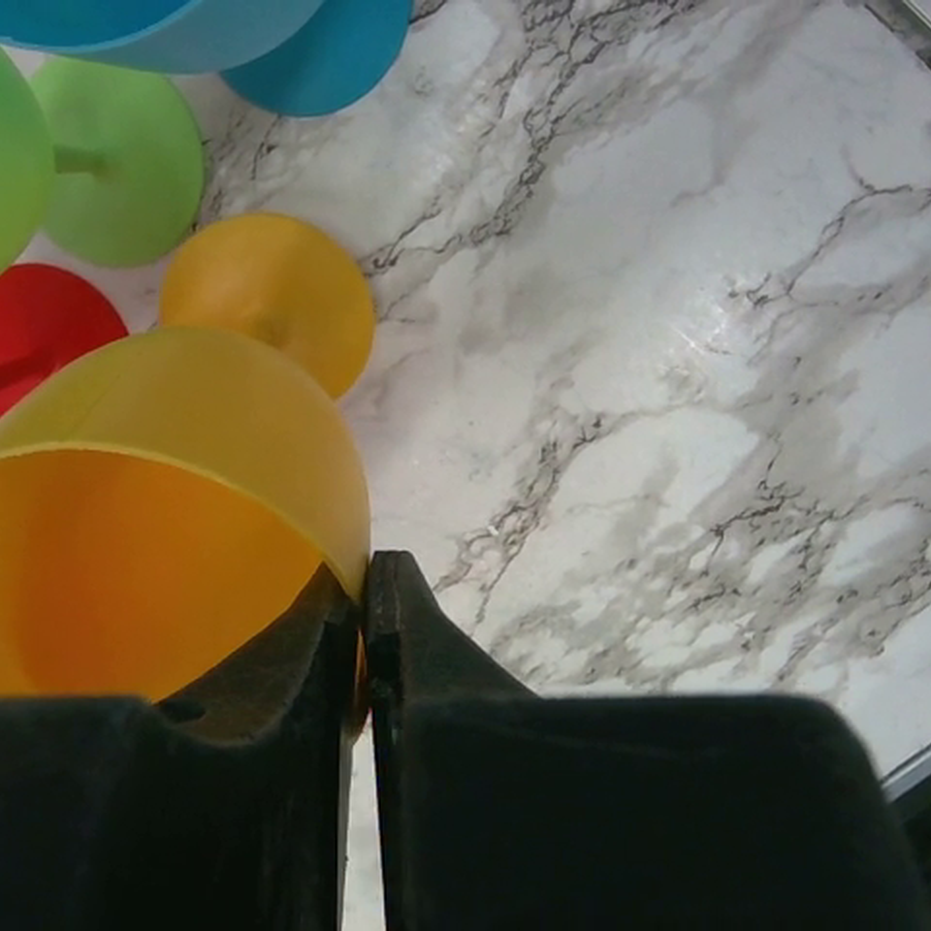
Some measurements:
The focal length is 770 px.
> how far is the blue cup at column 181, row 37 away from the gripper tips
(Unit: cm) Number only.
9.6
